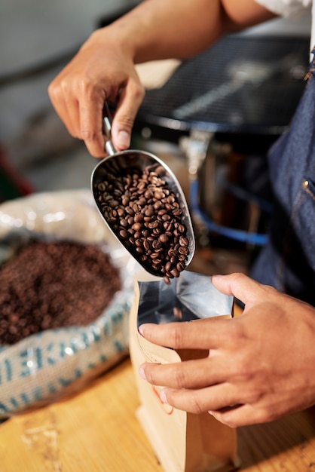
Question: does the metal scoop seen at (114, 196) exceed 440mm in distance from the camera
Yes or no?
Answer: yes

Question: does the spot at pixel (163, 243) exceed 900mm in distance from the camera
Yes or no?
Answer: no

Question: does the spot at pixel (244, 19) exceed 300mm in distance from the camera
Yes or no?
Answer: yes

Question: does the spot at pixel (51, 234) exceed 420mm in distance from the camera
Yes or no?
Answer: yes

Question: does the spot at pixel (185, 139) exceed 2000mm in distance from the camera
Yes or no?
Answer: no

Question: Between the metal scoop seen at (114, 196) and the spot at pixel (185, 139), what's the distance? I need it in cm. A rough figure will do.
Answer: 30cm

